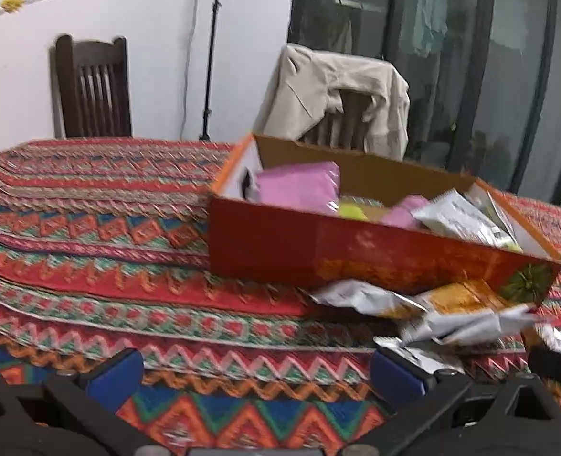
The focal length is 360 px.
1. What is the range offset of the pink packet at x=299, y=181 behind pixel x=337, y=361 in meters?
0.089 m
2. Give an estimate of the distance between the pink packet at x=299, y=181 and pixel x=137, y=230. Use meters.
0.165 m
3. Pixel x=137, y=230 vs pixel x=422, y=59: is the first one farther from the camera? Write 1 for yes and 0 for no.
0
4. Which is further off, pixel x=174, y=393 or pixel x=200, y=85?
pixel x=200, y=85
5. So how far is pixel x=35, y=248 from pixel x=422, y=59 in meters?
2.410 m
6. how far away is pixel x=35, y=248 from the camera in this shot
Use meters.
0.281 m
